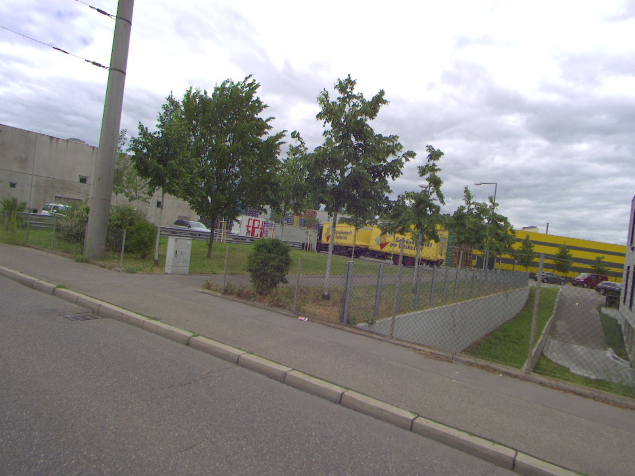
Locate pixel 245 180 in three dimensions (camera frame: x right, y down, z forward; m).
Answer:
(-3.09, -2.38, 17.27)

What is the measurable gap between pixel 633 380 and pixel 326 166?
59.3ft

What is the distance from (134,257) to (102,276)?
607cm

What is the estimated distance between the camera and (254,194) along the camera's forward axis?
19.4m

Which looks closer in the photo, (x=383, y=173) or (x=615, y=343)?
(x=383, y=173)

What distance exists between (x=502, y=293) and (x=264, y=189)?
13233 mm

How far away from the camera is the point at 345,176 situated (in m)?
9.58

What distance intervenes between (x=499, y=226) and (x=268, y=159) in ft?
49.8

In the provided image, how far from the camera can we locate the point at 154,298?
7.69m

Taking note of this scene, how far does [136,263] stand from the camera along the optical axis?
13.3m

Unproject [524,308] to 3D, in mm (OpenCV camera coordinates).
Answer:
(15563, 5084, 28406)

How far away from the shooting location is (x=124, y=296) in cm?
753

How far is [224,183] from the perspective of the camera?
19.0 meters

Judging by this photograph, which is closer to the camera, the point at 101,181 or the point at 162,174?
the point at 162,174

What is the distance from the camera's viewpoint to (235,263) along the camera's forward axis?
1799cm

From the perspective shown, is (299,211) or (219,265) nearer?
(219,265)

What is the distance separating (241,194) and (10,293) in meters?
12.2

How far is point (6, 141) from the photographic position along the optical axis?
35677 millimetres

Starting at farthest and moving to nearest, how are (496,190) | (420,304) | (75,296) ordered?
1. (496,190)
2. (420,304)
3. (75,296)

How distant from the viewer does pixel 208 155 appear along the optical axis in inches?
833

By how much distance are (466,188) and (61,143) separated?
3716cm

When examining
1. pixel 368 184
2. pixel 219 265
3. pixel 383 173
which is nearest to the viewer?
pixel 383 173

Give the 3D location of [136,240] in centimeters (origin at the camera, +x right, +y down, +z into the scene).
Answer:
(-659, 10, 1477)
